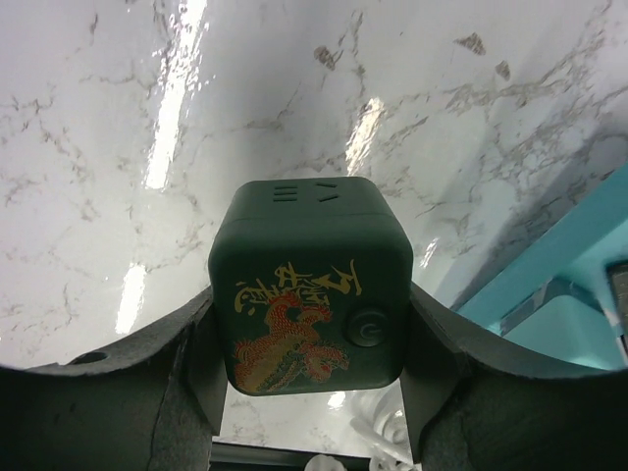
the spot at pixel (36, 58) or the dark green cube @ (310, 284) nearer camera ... the dark green cube @ (310, 284)
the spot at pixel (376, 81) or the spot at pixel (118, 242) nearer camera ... the spot at pixel (376, 81)
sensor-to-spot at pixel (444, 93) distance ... 0.17m
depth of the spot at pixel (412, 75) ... 0.16m
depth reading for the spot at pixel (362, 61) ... 0.16m
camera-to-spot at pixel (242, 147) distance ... 0.17m
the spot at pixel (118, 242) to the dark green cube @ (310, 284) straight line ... 0.13m
